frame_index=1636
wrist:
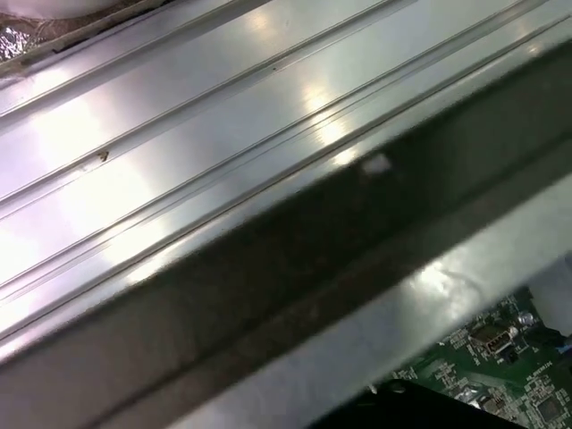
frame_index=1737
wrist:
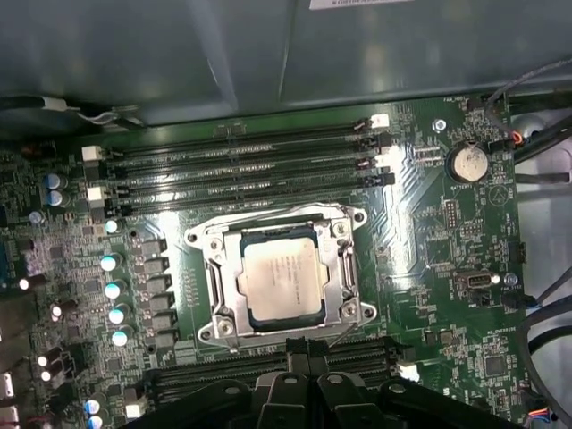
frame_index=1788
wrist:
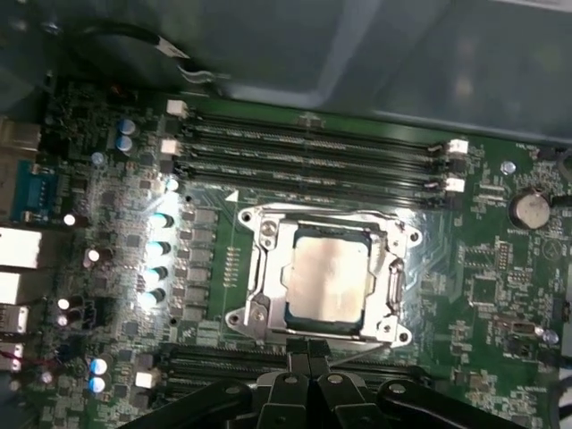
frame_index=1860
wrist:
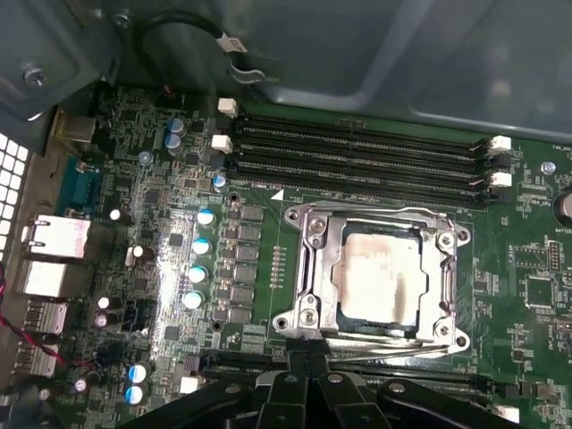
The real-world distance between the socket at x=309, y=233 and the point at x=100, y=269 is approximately eleven centimetres.
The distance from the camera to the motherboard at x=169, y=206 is nineteen centimetres.
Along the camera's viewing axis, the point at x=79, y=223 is fifteen centimetres out.
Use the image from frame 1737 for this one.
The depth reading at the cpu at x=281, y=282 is twenty centimetres.
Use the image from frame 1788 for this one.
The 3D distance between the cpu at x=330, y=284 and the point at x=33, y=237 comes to fourteen centimetres.
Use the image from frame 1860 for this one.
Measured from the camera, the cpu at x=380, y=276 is eighteen centimetres away.
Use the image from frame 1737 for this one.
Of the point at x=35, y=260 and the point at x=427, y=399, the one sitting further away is the point at x=35, y=260.
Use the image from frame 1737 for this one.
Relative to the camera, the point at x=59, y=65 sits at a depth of twelve centimetres.
